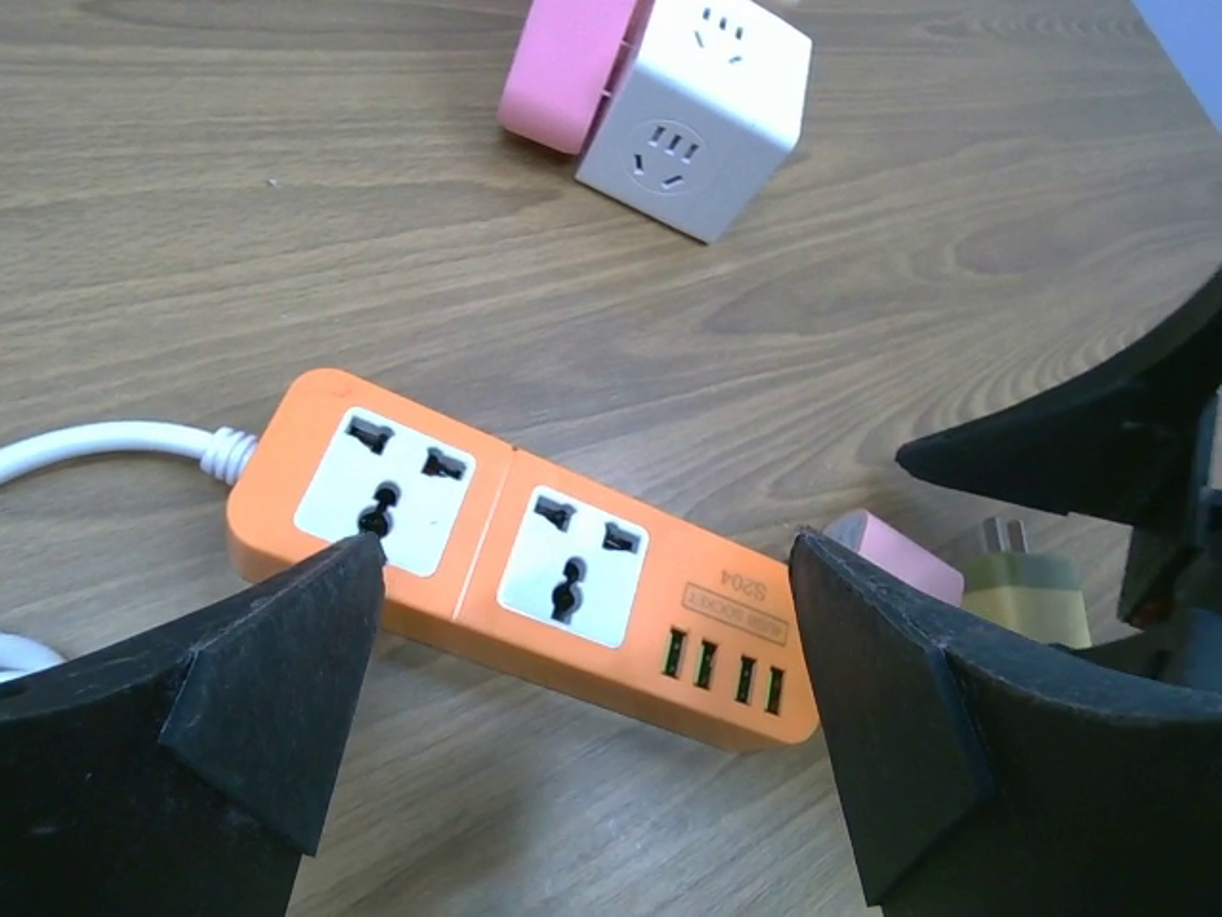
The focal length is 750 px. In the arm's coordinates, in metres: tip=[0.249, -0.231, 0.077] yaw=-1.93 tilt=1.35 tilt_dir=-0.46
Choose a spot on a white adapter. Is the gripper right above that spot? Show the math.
White adapter: at (697, 119)
Going straight down, the gripper lands at: (533, 597)
Gap right in the picture: about 0.040 m
Gap up in the picture: about 0.154 m
Picture right, in the arm's axes = (cos(yaw), sin(yaw)) = (cos(-1.93), sin(-1.93)) = (-0.352, -0.936)
Picture up, in the arm's axes = (-sin(yaw), cos(yaw)) = (0.936, -0.352)
Move = gap right * picture right + gap up * picture up = 0.040 * (-0.352, -0.936) + 0.154 * (0.936, -0.352) = (0.130, -0.092) m
Target = tip + move = (0.249, -0.231) + (0.130, -0.092) = (0.379, -0.323) m
Distance to move = sqrt(0.130^2 + (-0.092)^2) = 0.159 m
Lined up (within 0.02 m)? 0.159 >= 0.02, so no
